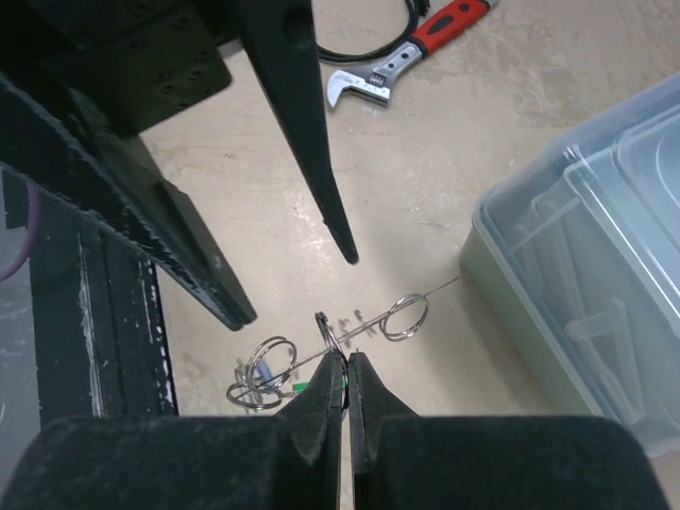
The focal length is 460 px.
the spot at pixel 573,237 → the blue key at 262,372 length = 283 millimeters
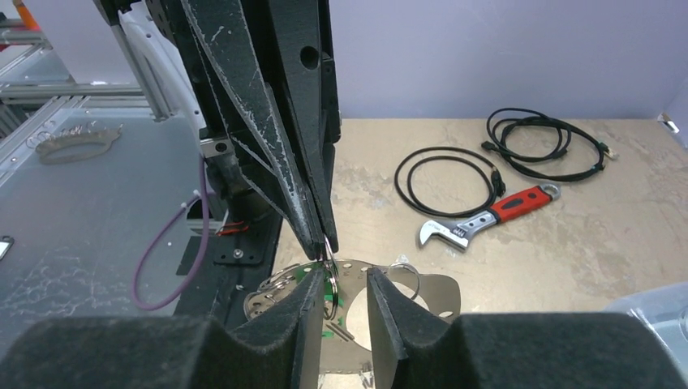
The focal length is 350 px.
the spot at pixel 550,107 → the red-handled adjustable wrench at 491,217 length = 352 millimeters
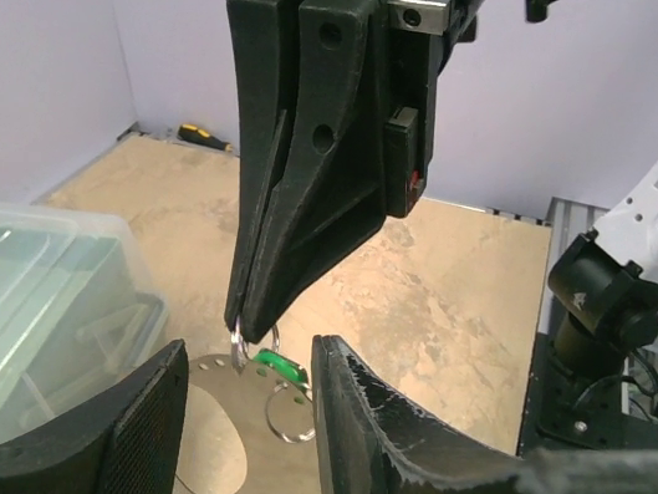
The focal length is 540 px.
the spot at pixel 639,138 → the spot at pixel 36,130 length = 841 millimeters
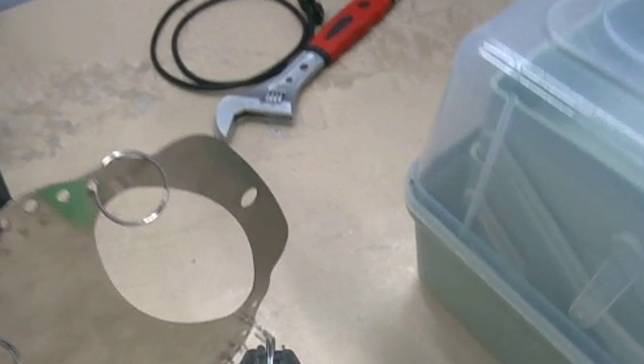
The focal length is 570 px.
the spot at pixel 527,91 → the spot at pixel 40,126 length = 459 millimeters
